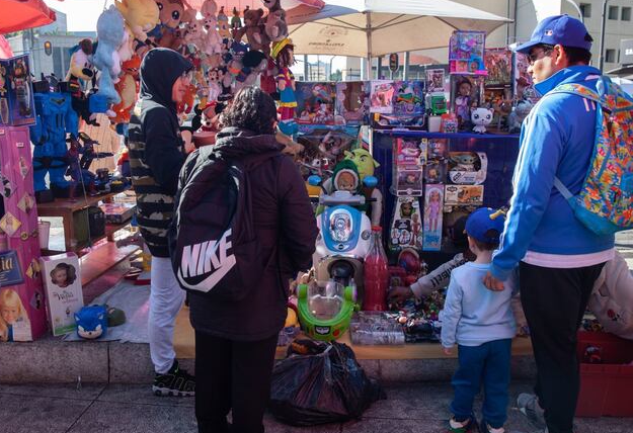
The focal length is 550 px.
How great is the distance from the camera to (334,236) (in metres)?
4.50

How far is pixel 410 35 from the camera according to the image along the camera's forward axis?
9.48 metres

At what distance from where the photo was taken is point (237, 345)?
2.47 metres

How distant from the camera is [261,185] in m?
2.35

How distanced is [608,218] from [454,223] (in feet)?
8.84

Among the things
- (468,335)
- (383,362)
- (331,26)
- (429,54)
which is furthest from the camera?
(429,54)

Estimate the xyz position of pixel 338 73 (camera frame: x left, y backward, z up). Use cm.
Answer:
(-127, -3210, 828)

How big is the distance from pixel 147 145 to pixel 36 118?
70.0 inches

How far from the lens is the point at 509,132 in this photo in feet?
16.7

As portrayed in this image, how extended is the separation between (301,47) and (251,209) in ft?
25.4

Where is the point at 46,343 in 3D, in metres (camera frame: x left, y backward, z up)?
(1.80, -3.63, -0.85)

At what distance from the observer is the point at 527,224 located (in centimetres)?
249

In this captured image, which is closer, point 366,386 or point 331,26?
point 366,386

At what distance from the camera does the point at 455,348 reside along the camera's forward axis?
366 centimetres

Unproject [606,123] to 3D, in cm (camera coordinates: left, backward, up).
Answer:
(-127, -250, 41)

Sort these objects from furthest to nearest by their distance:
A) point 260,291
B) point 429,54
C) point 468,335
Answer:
point 429,54, point 468,335, point 260,291

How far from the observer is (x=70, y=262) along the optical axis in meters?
3.82

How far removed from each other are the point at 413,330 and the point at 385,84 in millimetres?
2430

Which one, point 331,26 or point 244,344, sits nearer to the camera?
point 244,344

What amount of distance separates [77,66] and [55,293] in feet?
6.32

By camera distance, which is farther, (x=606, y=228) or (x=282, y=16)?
(x=282, y=16)

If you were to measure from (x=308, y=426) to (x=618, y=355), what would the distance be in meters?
1.99

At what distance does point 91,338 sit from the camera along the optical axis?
3.67 metres
